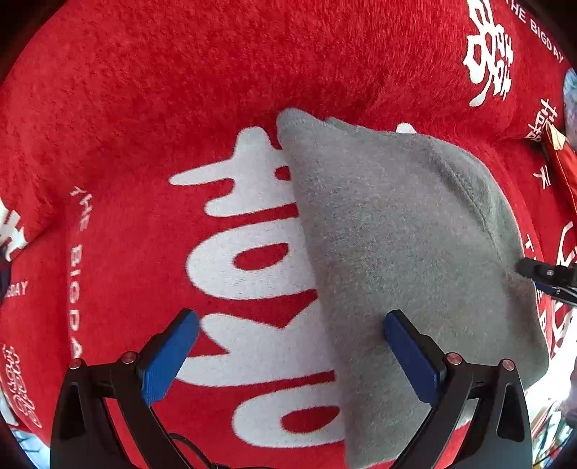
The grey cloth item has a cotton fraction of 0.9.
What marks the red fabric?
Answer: It has large white letters and smaller white writing printed on it.
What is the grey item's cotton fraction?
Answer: 0.9
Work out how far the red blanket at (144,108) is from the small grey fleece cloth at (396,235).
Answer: about 0.240 metres
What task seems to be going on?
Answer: Grippers seem to be handling or folding a grey cloth item on a red blanket.
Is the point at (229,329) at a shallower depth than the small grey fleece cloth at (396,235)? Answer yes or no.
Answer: no
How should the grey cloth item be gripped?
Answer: Gently pinch it by an edge.
